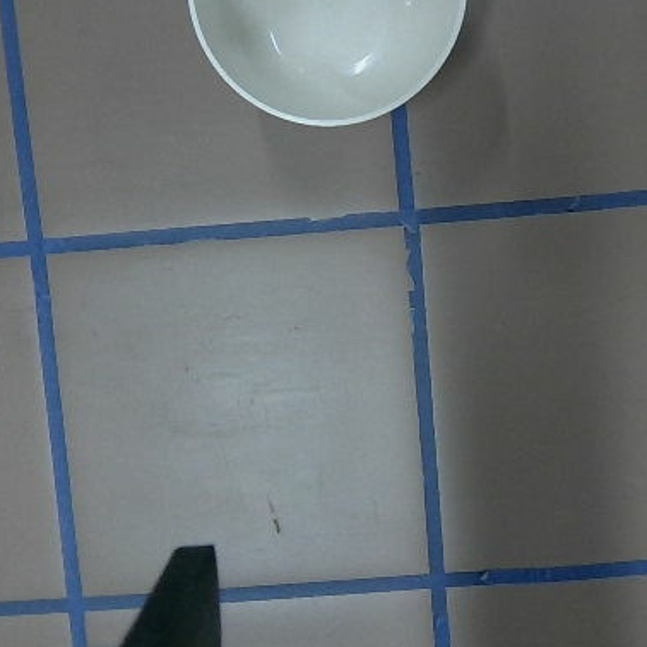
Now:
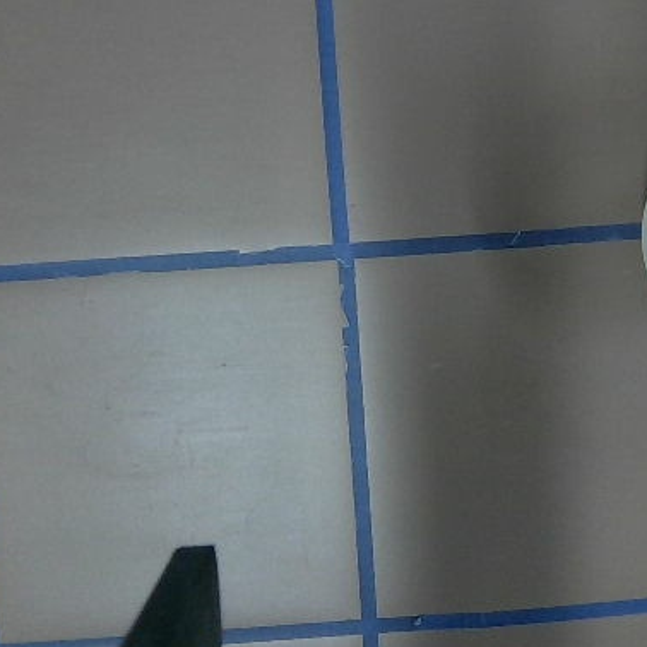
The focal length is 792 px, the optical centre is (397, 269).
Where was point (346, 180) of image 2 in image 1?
[411, 149]
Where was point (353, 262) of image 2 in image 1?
[419, 228]
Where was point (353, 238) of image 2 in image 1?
[418, 205]
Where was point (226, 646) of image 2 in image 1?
[300, 599]
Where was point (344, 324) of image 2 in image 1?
[411, 287]
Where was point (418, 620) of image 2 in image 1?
[484, 575]
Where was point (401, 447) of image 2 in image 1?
[466, 406]
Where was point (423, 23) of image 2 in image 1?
out of view
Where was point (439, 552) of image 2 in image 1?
[503, 508]
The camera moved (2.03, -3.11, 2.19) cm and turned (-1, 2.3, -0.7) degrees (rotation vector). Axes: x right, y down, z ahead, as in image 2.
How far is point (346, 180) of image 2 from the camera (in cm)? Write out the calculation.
Same point in image 1: (411, 149)
Lens distortion: small
Corrected for the turn = (411, 149) rotated by (1, -2.3, 0.7) degrees = (381, 135)
Disparity in y = 135 - 180 = -45 px
Pixels from centre = 135 - 269 = -134 px
Depth = (focal length * move down - pixels from centre * move ahead) / disparity = (792 * (-3.11) - (-134) * 2.19) / (-45) = (-2463.12 - (-293.46)) / (-45) = -2169.66 / (-45) = 48.2 cm
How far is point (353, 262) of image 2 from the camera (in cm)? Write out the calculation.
Same point in image 1: (419, 228)
Lens distortion: small
Corrected for the turn = (419, 228) rotated by (1, -2.3, 0.7) degrees = (388, 214)
Disparity in y = 214 - 262 = -48 px
Pixels from centre = 214 - 269 = -55 px
Depth = (focal length * move down - pixels from centre * move ahead) / disparity = (792 * (-3.11) - (-55) * 2.19) / (-48) = (-2463.12 - (-120.45)) / (-48) = -2342.67 / (-48) = 48.8 cm
